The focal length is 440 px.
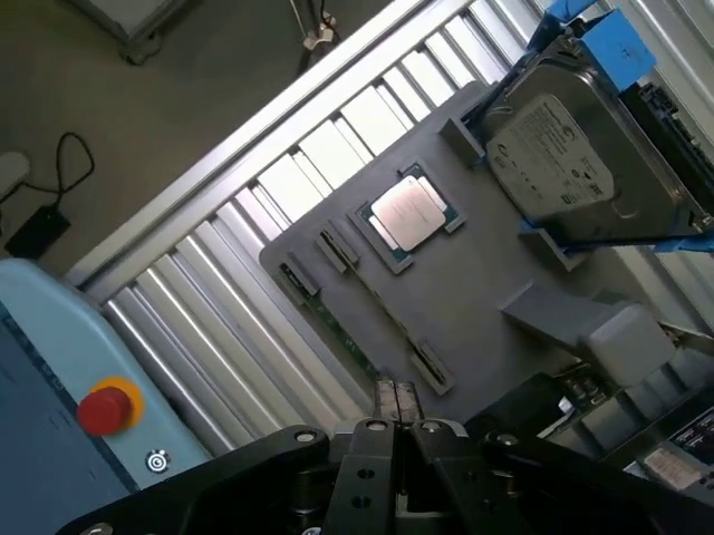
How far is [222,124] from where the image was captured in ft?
3.80

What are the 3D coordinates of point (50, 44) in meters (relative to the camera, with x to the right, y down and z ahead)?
(-0.824, -0.618, 1.173)

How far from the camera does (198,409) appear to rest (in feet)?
1.11

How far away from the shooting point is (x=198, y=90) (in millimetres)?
1160

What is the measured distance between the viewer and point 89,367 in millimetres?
296

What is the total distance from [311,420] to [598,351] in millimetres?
220

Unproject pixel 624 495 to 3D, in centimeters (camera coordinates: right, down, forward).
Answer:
(5.0, 4.2, 8.1)

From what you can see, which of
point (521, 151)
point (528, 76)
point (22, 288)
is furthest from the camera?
point (22, 288)

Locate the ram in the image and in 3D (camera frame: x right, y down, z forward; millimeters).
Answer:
[340, 327], at (-11, 40, 324)

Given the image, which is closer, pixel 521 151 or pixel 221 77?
pixel 521 151

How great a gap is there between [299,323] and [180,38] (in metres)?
1.14

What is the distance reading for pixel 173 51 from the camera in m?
1.16

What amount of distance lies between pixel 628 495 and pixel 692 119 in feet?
1.14

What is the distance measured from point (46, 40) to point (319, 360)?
1356 mm

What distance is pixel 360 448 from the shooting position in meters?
0.10

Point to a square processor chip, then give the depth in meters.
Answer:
(407, 215), 0.305 meters

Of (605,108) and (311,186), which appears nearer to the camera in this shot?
(605,108)

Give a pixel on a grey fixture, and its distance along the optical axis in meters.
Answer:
[491, 344], 0.323 meters

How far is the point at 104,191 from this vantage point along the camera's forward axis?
119.3cm

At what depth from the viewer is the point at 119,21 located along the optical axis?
1.03 metres

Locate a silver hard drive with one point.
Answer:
(568, 156)
